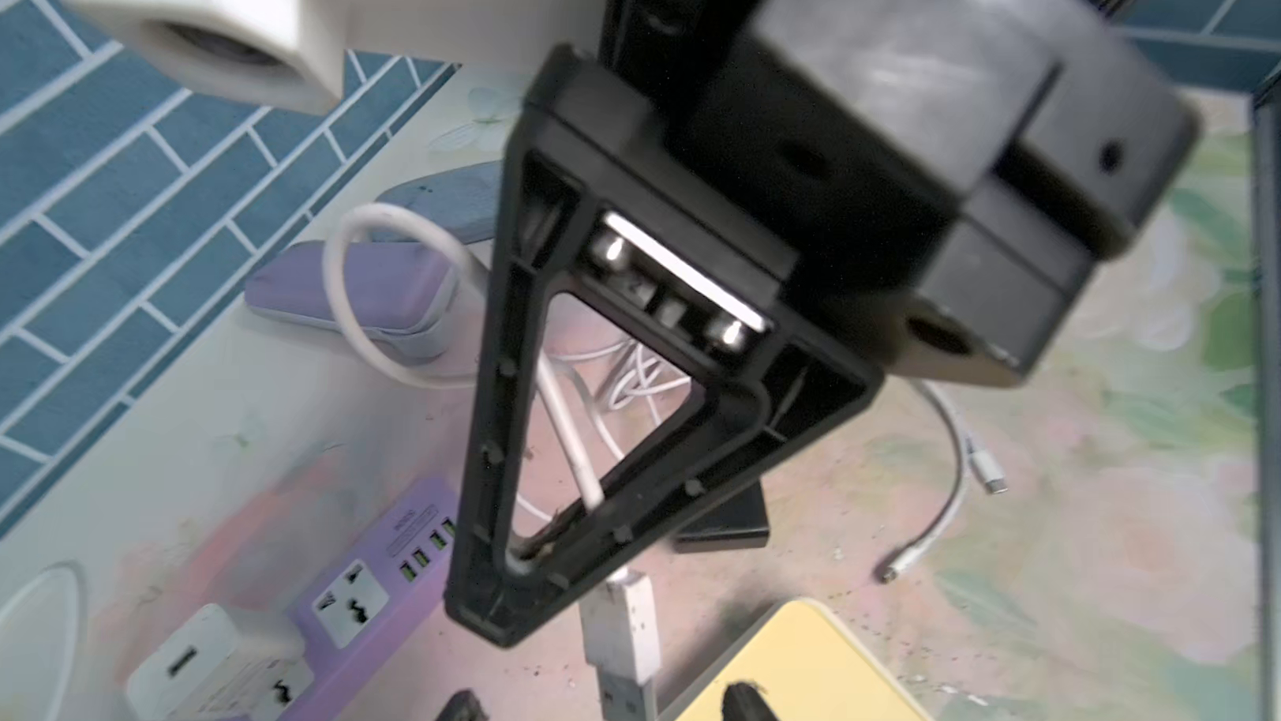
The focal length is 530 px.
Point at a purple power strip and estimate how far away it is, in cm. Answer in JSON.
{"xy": [384, 547], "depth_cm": 30.1}
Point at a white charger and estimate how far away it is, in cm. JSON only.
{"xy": [211, 672], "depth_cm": 22.8}
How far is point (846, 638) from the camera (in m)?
0.246
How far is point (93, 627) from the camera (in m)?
0.333
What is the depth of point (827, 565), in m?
0.294
